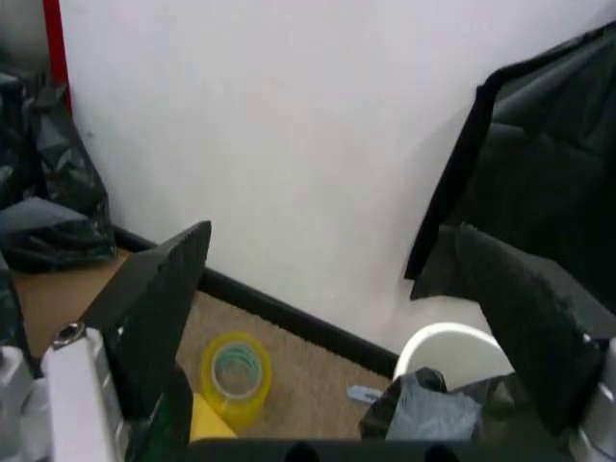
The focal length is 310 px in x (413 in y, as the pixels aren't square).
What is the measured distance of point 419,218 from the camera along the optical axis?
20.38 inches

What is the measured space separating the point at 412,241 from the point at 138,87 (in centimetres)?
50.1

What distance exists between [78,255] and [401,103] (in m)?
0.562

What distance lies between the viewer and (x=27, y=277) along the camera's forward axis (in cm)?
50.4

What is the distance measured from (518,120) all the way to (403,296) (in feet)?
0.954

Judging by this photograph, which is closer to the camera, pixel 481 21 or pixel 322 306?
pixel 481 21

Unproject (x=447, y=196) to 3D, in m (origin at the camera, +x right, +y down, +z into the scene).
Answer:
(0.214, -0.042, 0.473)

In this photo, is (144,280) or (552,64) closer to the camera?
(144,280)

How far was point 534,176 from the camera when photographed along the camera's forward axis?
41.7 centimetres

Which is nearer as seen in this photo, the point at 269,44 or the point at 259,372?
the point at 269,44

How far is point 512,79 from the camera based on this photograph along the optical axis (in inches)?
15.44

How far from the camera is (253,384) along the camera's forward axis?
0.564 meters

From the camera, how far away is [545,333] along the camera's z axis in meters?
0.082

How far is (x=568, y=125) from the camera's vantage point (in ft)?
1.272

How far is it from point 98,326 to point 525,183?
497mm

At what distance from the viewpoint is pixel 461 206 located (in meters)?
0.441

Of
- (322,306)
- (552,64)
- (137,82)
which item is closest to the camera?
(552,64)

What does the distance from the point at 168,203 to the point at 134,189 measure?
7.2 cm

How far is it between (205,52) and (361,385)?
1.783 feet

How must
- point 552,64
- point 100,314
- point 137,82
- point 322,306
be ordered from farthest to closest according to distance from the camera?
point 322,306 > point 137,82 > point 552,64 > point 100,314

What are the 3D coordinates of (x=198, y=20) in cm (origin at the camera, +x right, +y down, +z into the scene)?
(-15.8, -23.5, 45.4)

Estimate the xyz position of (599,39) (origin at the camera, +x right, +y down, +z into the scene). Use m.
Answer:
(0.342, -0.171, 0.364)

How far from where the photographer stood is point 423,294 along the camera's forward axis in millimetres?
517
